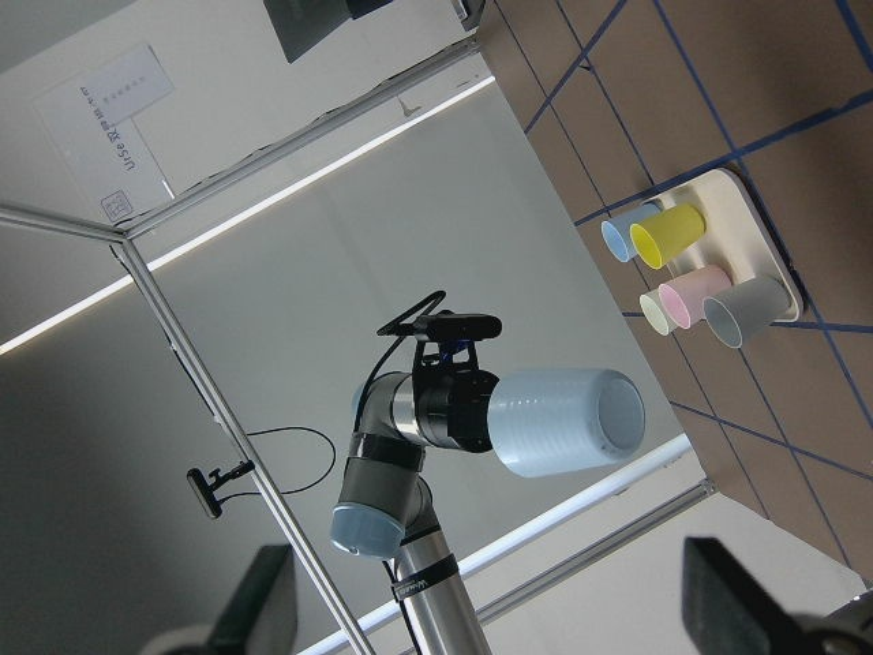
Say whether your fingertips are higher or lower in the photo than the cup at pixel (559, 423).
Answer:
lower
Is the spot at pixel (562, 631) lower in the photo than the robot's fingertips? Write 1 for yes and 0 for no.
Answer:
1
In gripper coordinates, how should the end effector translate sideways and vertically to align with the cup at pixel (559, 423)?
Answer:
right by 79mm / down by 52mm
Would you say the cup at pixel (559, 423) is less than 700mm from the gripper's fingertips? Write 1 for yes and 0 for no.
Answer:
1
